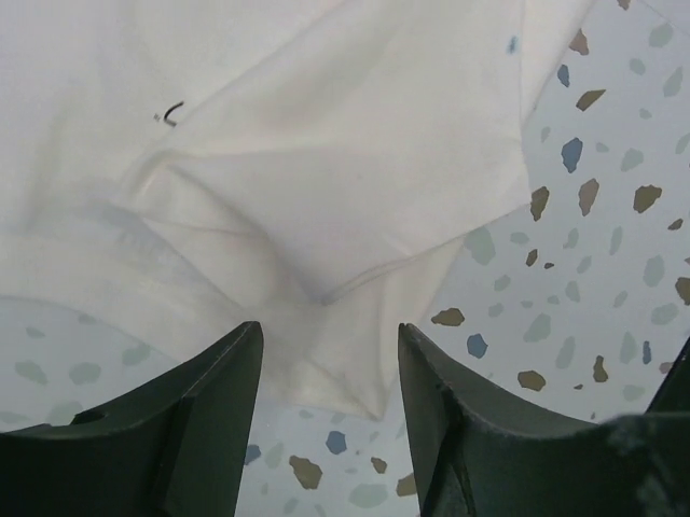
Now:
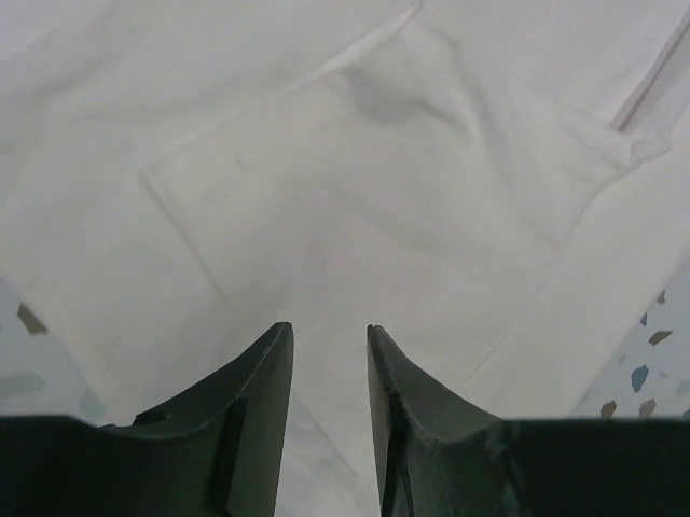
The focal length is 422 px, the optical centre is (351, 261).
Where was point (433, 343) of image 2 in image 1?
[299, 139]
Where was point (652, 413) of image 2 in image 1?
[596, 197]
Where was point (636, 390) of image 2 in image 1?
[571, 170]
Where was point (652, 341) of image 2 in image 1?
[581, 106]
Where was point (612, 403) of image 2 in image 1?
[544, 190]
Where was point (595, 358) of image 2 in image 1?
[511, 135]
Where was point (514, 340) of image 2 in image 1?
[401, 124]
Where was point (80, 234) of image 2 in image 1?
out of view
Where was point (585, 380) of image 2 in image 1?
[504, 165]
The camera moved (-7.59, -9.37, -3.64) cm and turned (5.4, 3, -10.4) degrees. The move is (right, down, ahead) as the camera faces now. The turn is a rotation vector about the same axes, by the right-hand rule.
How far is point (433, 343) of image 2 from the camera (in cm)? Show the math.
Same point in image 1: (299, 139)
Lens distortion: small
With the camera's turn undone = (299, 139) rotated by (-5.4, -3, 10.4) degrees = (297, 171)
Parallax in y = 171 - 343 = -172 px
Pixels from centre = 171 - 261 = -90 px
Depth = (focal length * move down - pixels from centre * move ahead) / parallax = (422 * (-9.37) - (-90) * (-3.64)) / (-172) = (-3954.14 - 327.6) / (-172) = -4281.74 / (-172) = 24.9 cm
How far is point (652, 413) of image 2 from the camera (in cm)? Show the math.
Same point in image 1: (596, 197)
Lens distortion: small
With the camera's turn undone = (596, 197) rotated by (-5.4, -3, 10.4) degrees = (570, 280)
Parallax in y = 280 - 413 = -133 px
Pixels from centre = 280 - 261 = 19 px
Depth = (focal length * move down - pixels from centre * move ahead) / parallax = (422 * (-9.37) - 19 * (-3.64)) / (-133) = (-3954.14 - (-69.16)) / (-133) = -3884.98 / (-133) = 29.2 cm
